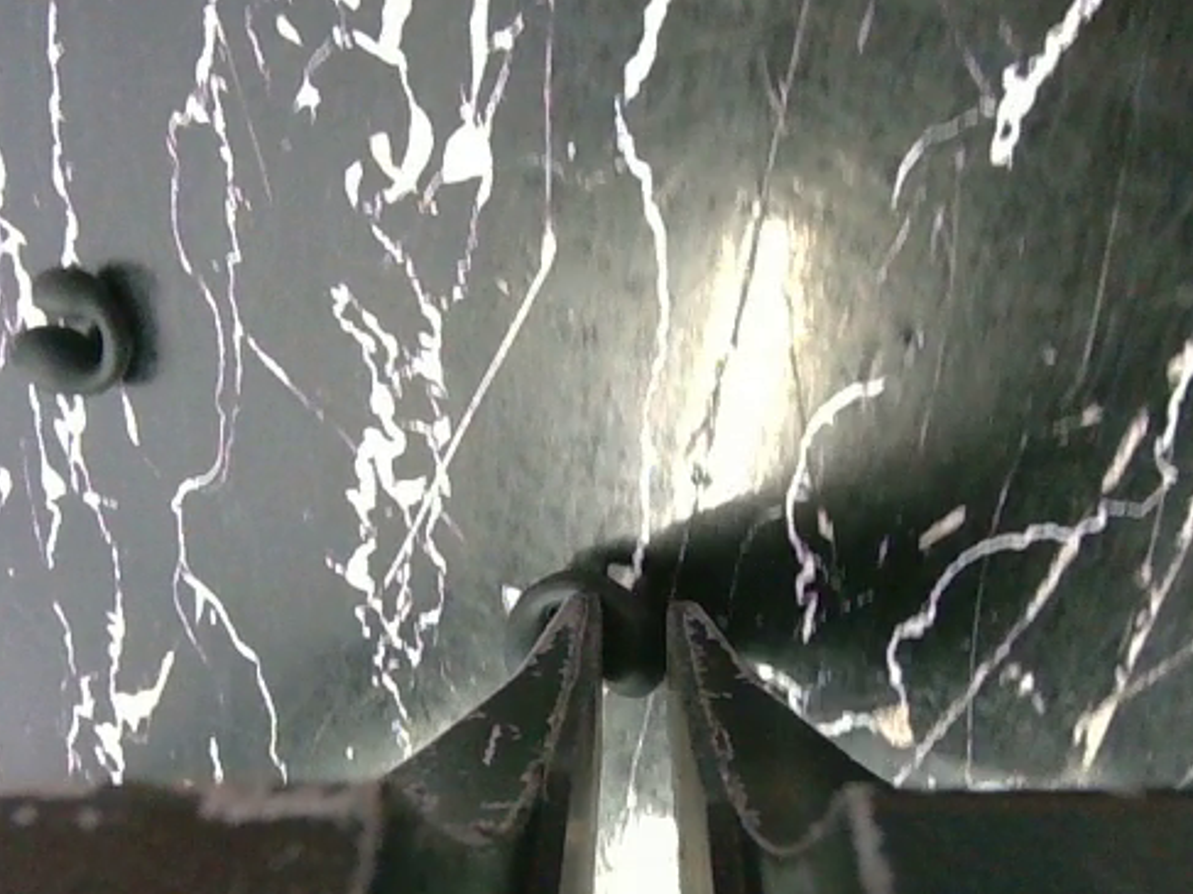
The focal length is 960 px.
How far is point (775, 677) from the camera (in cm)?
14.8
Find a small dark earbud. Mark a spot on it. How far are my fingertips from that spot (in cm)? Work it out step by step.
Where the fingertips would meet: pixel (635, 620), depth ≈ 14.9 cm
Small dark earbud: pixel (74, 356), depth ≈ 19.5 cm
Forward = object depth - fingertip depth = 19.5 - 14.9 = 4.6 cm
Right of the fingertips ≈ -11.5 cm
Down from the fingertips ≈ -4.8 cm
Straight-line distance = √(forward² + right² + down²) = √(4.6² + (-11.5)² + (-4.8)²) = 13.3 cm
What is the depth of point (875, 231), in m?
0.122
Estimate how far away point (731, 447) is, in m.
0.140
